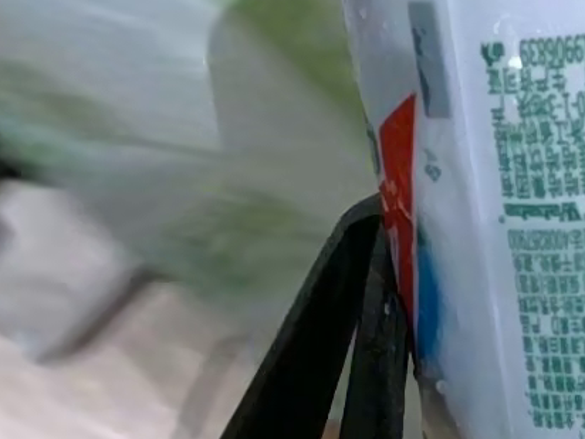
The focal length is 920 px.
distance from camera to the spot at (578, 407) ... 7.7 cm
estimated depth of the spot at (551, 94) ... 6.9 cm
the spot at (396, 127) distance from viewpoint ... 8.0 cm
distance camera to the spot at (453, 354) ... 8.4 cm
